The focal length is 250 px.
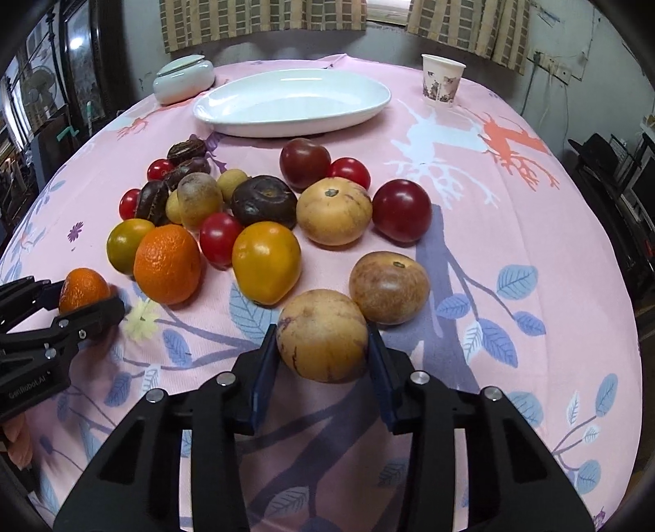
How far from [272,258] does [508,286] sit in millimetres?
150

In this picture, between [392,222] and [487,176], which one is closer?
[392,222]

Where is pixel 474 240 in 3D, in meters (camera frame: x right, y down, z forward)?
(0.109, -0.020, 0.159)

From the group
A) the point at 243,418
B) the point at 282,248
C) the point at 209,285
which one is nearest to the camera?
the point at 243,418

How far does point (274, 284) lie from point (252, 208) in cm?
5.5

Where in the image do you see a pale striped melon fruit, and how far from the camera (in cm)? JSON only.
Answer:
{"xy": [322, 334], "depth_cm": 9.6}

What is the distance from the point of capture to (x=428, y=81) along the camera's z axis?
0.291 metres

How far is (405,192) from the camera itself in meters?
0.139

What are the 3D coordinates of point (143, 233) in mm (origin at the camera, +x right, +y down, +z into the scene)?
(-119, -22, 133)

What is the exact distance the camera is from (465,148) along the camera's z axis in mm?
228

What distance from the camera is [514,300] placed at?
0.130 metres

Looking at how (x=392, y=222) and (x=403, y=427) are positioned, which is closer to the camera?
(x=403, y=427)

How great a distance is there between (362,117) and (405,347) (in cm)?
21.4

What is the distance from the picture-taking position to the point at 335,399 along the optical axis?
0.354 ft

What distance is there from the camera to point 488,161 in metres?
0.215

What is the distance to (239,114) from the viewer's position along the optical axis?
0.898 feet

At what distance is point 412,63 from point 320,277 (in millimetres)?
1059

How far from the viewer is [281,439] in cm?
9.6
